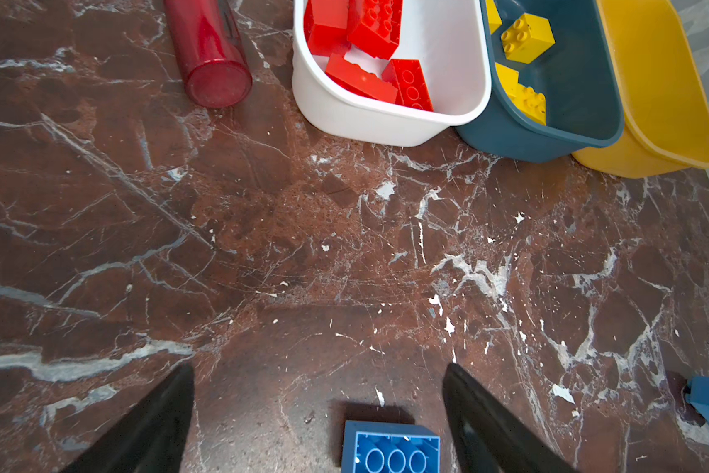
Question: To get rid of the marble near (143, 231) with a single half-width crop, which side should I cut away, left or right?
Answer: left

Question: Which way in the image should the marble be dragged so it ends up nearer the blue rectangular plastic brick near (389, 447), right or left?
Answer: right

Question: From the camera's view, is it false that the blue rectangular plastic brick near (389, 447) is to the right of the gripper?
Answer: no

